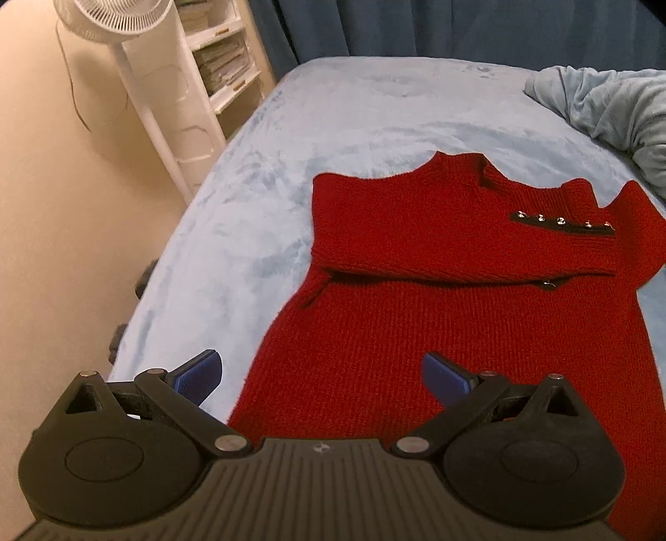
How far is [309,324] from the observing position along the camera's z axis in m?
0.320

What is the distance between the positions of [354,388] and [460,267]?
0.564 feet

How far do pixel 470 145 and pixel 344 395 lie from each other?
51.0cm

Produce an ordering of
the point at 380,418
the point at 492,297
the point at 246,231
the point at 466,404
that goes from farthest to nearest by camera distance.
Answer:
the point at 246,231 → the point at 492,297 → the point at 380,418 → the point at 466,404

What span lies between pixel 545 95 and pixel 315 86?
0.711 meters

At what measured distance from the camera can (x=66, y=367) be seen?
585 millimetres

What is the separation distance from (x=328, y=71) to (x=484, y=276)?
946mm

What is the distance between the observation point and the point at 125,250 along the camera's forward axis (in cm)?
82.6

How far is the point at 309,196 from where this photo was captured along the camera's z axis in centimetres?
47.3

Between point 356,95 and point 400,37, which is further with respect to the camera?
point 400,37

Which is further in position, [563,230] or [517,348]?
[563,230]

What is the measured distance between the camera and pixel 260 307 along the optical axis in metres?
0.355

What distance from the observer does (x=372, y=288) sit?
33.6 centimetres

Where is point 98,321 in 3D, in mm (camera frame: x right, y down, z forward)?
(-650, 128, 717)

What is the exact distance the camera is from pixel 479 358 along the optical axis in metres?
0.270

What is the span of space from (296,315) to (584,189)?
17.46 inches

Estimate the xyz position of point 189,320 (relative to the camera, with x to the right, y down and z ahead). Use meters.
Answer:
(-0.168, 0.053, 0.360)

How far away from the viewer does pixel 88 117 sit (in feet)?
1.953

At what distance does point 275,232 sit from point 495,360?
1.061 ft

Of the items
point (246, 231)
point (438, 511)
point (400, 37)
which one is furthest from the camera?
point (400, 37)

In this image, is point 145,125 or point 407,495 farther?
point 145,125

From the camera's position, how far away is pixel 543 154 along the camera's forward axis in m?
0.473

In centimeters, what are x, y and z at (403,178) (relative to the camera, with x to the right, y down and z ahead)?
(11.7, -14.5, 42.7)
